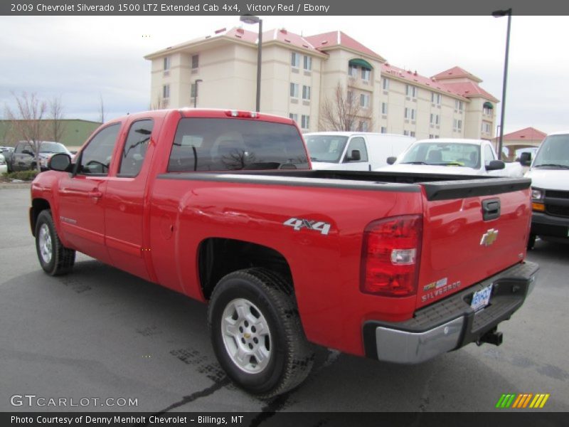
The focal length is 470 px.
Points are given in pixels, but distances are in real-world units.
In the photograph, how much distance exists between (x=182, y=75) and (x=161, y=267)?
170 feet

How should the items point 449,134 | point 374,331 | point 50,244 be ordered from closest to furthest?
point 374,331, point 50,244, point 449,134

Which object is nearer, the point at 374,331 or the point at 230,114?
the point at 374,331

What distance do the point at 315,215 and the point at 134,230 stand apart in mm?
2050

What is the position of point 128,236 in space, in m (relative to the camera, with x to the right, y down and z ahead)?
(-1.38, 0.20, 4.20)

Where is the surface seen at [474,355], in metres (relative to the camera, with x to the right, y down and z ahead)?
(1.58, 1.18, 3.95)

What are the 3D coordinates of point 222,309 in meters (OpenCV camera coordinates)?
(-0.43, 0.67, 3.32)

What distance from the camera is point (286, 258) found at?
9.35ft

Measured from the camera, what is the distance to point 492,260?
3219mm

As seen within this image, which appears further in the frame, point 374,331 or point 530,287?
point 530,287

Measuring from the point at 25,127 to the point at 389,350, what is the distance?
21651 millimetres

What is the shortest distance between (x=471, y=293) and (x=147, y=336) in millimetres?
2744

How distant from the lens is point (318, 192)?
8.93 feet

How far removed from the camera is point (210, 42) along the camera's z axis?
47594 millimetres

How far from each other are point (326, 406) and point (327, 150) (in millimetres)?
9119

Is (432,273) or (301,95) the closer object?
(432,273)

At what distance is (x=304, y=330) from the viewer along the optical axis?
2.85 m

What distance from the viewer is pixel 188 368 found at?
3.62 m

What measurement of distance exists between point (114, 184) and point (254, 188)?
6.26 feet

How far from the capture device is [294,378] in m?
2.97

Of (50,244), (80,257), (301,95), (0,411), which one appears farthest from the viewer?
(301,95)

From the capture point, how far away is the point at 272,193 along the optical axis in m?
2.96

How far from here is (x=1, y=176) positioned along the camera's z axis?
1975cm
